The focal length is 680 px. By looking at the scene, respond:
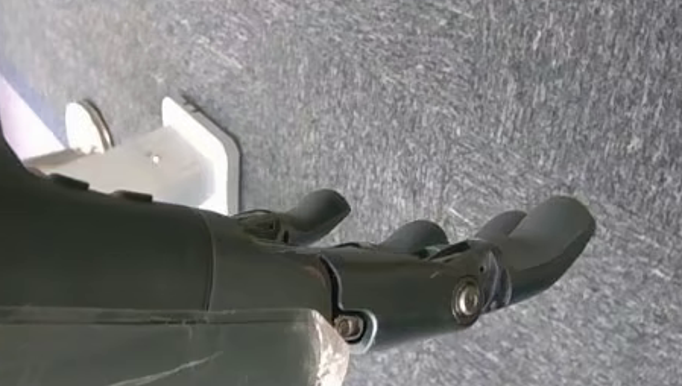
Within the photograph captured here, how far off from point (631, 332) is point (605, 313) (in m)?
0.043

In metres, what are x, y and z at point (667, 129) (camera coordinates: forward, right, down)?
(0.811, 0.408, -0.078)

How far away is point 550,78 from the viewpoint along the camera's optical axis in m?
0.919

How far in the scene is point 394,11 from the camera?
110.8 cm

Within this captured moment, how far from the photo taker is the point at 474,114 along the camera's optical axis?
3.430ft

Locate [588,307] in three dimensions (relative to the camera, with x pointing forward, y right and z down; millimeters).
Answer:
(992, 366, 169)

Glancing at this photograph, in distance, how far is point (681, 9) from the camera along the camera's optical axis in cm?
75.0

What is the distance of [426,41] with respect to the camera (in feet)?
3.532

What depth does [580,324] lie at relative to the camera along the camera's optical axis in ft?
3.328

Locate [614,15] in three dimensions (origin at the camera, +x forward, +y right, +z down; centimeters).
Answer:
(81.6, 34.7, -22.4)

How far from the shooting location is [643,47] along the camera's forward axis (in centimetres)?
80.1

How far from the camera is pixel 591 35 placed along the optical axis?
84.9 cm

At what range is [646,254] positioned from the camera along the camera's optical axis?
89.0 centimetres
